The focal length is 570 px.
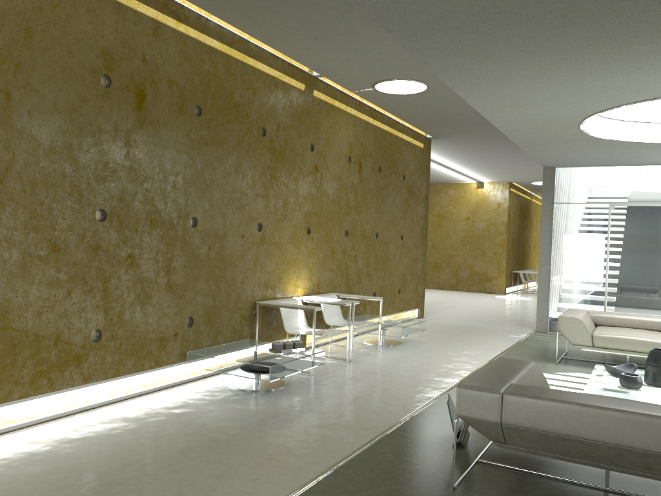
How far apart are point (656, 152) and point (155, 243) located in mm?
6616

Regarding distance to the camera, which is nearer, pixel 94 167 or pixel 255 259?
pixel 94 167

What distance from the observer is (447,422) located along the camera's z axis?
4328 millimetres

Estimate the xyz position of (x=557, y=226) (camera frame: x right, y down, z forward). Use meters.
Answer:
(3.69, -0.35, 9.31)

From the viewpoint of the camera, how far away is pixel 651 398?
4.49 m

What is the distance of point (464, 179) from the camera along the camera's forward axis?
1664 centimetres

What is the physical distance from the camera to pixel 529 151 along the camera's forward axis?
314 inches

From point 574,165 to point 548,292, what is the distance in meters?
2.07

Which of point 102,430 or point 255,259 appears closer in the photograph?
point 102,430

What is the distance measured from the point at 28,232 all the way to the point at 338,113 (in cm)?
452

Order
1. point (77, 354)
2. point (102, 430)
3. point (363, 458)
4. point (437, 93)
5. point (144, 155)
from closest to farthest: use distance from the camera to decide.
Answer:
point (363, 458) < point (102, 430) < point (77, 354) < point (144, 155) < point (437, 93)

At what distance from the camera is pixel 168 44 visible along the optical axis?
4.79 meters

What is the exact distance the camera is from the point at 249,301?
233 inches

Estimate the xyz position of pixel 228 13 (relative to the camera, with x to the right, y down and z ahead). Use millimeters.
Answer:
(-899, -2068, 5059)

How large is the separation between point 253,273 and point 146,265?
1.47m

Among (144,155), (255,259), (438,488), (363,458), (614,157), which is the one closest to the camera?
(438,488)

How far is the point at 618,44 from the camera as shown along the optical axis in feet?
12.4

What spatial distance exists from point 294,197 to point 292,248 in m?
0.59

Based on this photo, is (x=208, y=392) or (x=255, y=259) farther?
(x=255, y=259)

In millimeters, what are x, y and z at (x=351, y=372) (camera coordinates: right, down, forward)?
(215, 1273, 5864)

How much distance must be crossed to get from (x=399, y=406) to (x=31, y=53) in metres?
3.72

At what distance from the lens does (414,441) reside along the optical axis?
3871 millimetres

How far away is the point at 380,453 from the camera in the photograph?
142 inches
